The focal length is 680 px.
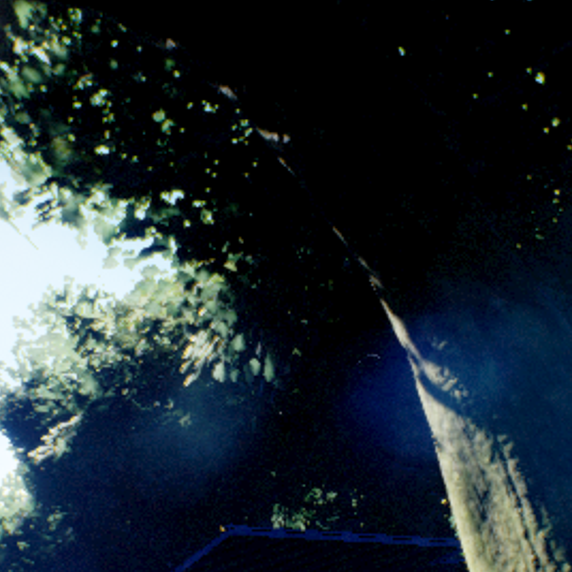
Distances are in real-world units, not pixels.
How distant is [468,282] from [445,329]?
656 millimetres

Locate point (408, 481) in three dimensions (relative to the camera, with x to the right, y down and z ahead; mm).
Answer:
(6269, 10132, 33595)

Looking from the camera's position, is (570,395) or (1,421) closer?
(570,395)

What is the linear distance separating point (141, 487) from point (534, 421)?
2328 cm

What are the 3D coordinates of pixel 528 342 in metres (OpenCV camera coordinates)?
(2.86, 0.72, 8.00)

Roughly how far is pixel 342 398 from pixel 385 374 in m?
2.21

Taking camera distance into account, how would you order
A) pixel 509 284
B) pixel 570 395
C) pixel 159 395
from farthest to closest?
pixel 159 395 → pixel 509 284 → pixel 570 395

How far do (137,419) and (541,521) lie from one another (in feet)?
89.0

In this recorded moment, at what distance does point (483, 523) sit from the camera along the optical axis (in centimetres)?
801

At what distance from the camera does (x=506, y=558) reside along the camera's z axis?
7.56m

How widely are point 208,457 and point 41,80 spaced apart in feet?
54.8

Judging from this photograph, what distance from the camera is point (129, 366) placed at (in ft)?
102

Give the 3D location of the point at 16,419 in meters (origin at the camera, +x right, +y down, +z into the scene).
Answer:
(-13.36, 6.81, 33.40)

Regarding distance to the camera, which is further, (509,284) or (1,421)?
(1,421)

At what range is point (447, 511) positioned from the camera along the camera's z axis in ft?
129

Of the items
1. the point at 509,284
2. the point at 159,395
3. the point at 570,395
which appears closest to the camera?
the point at 570,395

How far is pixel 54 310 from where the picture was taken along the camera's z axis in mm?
30058

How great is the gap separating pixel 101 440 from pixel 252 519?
13.5 meters

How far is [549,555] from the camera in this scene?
6882mm

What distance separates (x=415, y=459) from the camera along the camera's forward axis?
29728 millimetres

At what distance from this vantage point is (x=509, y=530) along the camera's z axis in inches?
296

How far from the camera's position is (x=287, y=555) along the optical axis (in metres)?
15.4
